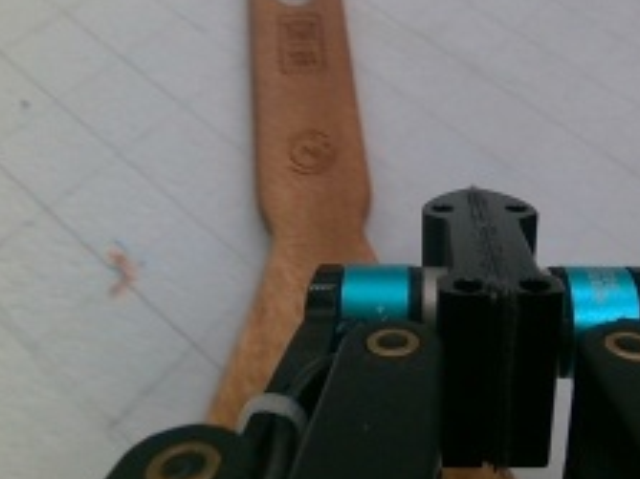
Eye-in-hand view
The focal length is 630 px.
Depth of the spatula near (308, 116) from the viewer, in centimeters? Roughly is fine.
roughly 15 centimeters
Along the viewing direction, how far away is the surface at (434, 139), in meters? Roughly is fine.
roughly 0.15 meters
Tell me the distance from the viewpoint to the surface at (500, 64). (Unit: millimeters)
roughly 163 millimeters
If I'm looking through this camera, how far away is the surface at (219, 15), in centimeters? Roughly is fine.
roughly 17 centimeters
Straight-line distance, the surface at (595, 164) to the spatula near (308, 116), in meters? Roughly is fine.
roughly 0.07 meters
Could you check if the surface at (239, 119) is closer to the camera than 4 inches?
no
